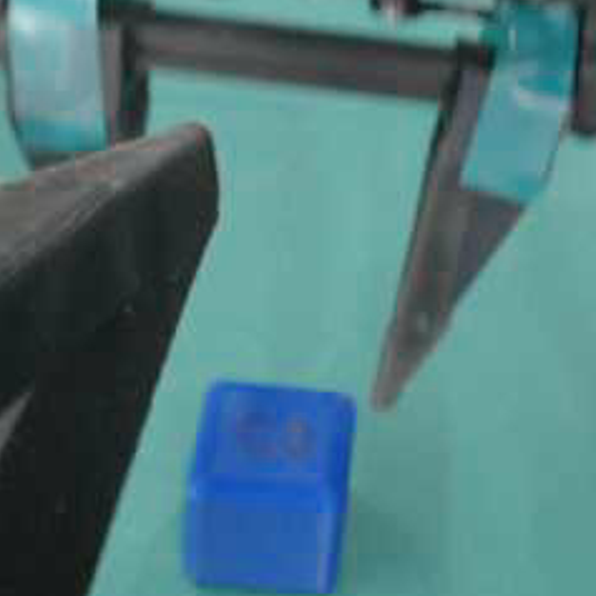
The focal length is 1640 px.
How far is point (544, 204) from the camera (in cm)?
55.4
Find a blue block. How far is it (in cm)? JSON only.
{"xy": [270, 479], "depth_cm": 40.3}
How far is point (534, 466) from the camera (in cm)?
46.6
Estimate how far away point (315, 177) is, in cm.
54.4
